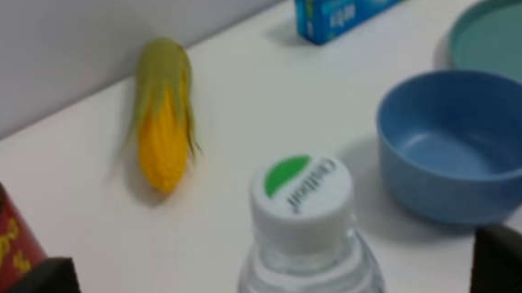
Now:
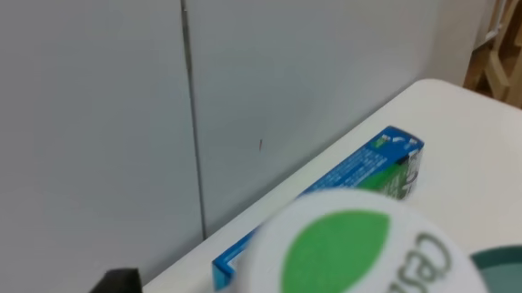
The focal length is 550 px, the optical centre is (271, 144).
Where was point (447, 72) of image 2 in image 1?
out of view
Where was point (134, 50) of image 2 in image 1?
out of view
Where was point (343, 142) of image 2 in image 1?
out of view
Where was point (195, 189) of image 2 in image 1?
out of view
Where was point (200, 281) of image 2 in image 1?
[287, 18]
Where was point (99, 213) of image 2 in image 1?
out of view
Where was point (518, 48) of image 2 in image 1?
out of view
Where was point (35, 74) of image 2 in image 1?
out of view
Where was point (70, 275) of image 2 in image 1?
out of view
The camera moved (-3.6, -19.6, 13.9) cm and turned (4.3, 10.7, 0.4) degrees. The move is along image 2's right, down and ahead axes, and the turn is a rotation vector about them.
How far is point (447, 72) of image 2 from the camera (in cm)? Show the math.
Match in image 1: out of view, so can't triangulate
Depth ≈ 73.6 cm
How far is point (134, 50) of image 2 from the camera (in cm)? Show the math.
Match in image 1: out of view, so can't triangulate
Depth ≈ 32.7 cm
